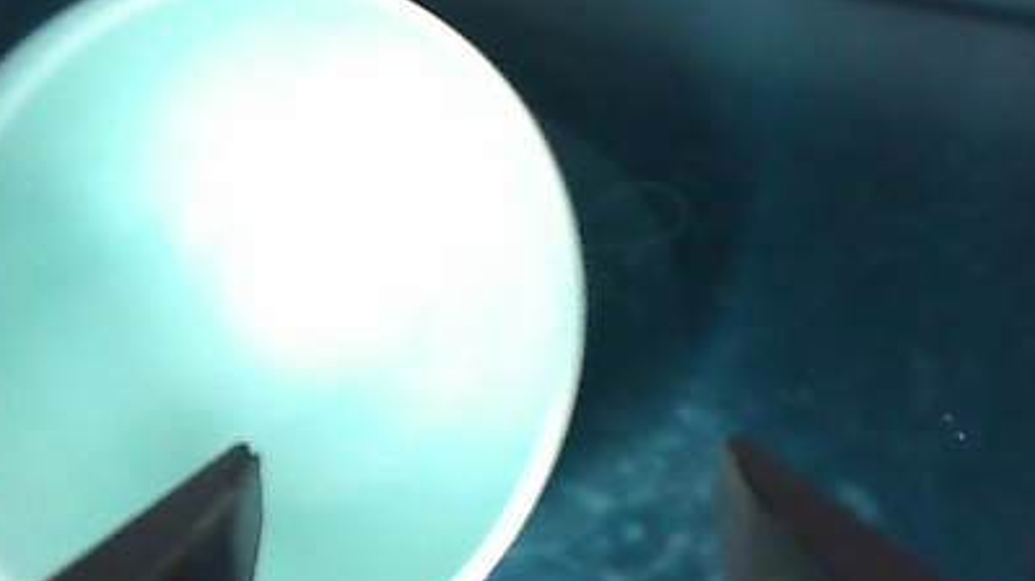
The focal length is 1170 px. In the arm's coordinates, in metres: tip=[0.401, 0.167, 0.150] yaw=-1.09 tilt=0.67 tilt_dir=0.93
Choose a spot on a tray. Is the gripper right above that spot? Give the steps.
Tray: at (896, 188)
Going straight down, the gripper lands at: (669, 475)
Error right in the picture: about 0.043 m
Error up in the picture: about 0.053 m
Picture right, in the arm's axes = (cos(yaw), sin(yaw)) = (cos(-1.09), sin(-1.09)) = (0.462, -0.887)
Picture up, in the arm's axes = (-sin(yaw), cos(yaw)) = (0.887, 0.462)
Move = error right * picture right + error up * picture up = 0.043 * (0.462, -0.887) + 0.053 * (0.887, 0.462) = (0.067, -0.014) m
New position = tip + move = (0.401, 0.167) + (0.067, -0.014) = (0.468, 0.153) m
Distance to move = sqrt(0.067^2 + (-0.014)^2) = 0.068 m
Lined up (within 0.02 m)? 0.068 >= 0.02, so no
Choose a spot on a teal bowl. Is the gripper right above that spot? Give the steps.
Teal bowl: at (245, 203)
Going straight down, the gripper lands at: (669, 475)
Error right in the picture: about -0.086 m
Error up in the picture: about 0.055 m
Picture right, in the arm's axes = (cos(yaw), sin(yaw)) = (cos(-1.09), sin(-1.09)) = (0.462, -0.887)
Picture up, in the arm's axes = (-sin(yaw), cos(yaw)) = (0.887, 0.462)
Move = error right * picture right + error up * picture up = -0.086 * (0.462, -0.887) + 0.055 * (0.887, 0.462) = (0.009, 0.102) m
New position = tip + move = (0.401, 0.167) + (0.009, 0.102) = (0.410, 0.269) m
Distance to move = sqrt(0.009^2 + 0.102^2) = 0.102 m
Lined up (within 0.02 m)? 0.102 >= 0.02, so no
